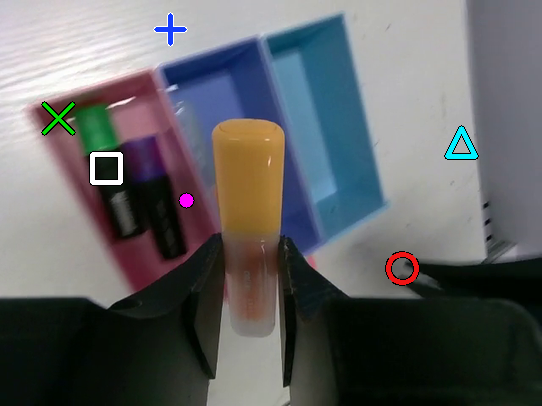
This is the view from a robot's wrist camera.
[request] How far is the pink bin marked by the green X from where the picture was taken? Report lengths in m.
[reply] 0.229 m
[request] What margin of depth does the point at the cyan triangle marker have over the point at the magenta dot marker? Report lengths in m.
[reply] 0.151 m
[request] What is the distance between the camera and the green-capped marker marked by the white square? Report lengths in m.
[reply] 0.247 m
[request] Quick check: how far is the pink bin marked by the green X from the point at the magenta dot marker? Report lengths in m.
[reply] 0.112 m
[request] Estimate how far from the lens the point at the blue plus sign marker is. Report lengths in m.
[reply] 0.265 m
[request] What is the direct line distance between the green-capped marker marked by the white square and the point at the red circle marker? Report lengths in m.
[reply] 0.370 m
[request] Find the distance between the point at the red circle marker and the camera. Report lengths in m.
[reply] 0.435 m
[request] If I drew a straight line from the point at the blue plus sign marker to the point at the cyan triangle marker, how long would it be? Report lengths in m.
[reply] 0.387 m
